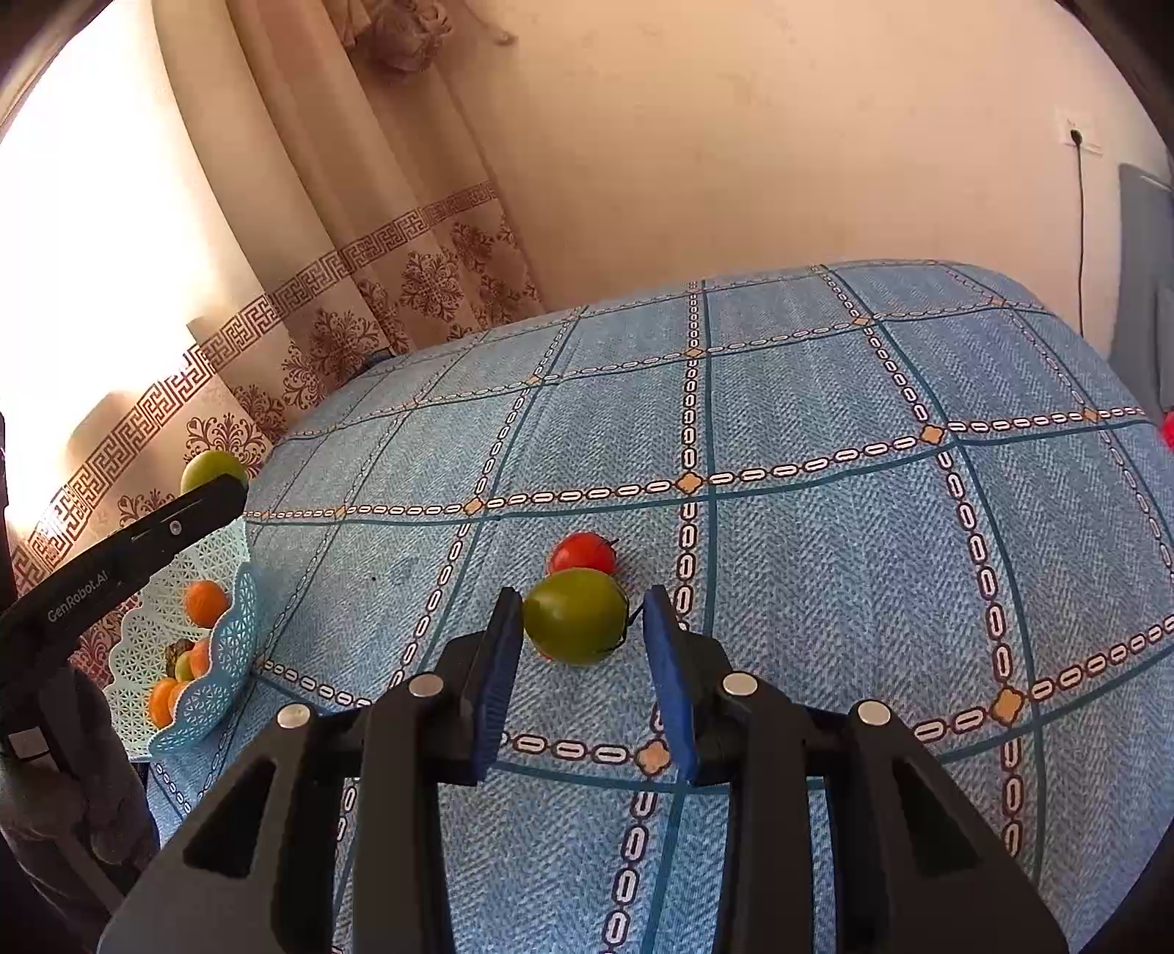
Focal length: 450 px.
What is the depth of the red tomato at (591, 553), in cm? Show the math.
Real span: about 2.6 cm
Opposite edges: (552, 553), (615, 553)
Apparent span = 615 - 552 = 63 px
Depth = focal length * real span / apparent span = 450 * 2.6 / 63 = 18.6 cm
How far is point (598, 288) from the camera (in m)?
1.033
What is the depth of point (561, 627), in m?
0.111
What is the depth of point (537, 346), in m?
0.402
